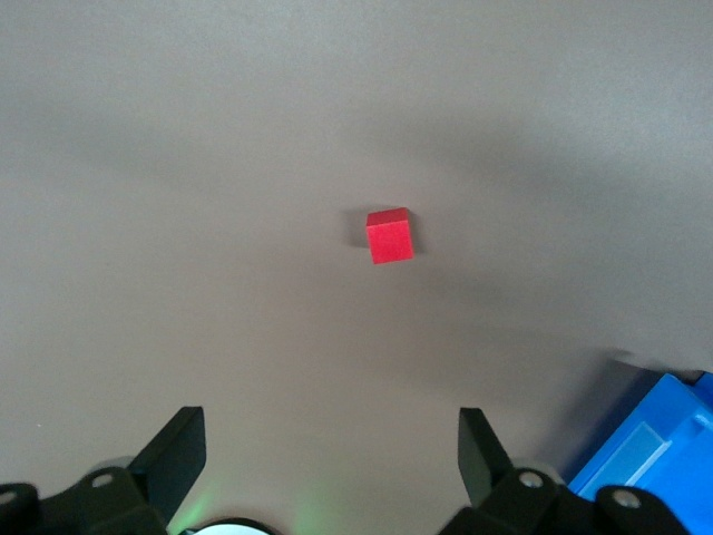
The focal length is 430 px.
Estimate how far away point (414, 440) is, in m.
0.490
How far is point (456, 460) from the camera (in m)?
0.499
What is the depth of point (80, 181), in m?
0.382
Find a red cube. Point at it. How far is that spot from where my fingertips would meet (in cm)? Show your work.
Where the fingertips would meet: pixel (332, 435), depth ~ 16.4 cm
Red cube: pixel (387, 227), depth ~ 34.7 cm
Forward = object depth - fingertip depth = 34.7 - 16.4 = 18.3 cm
Right of the fingertips ~ 3.2 cm
Down from the fingertips ~ -9.8 cm
Straight-line distance = sqrt(forward**2 + right**2 + down**2) = sqrt(18.3**2 + 3.2**2 + (-9.8)**2) = 21.0 cm
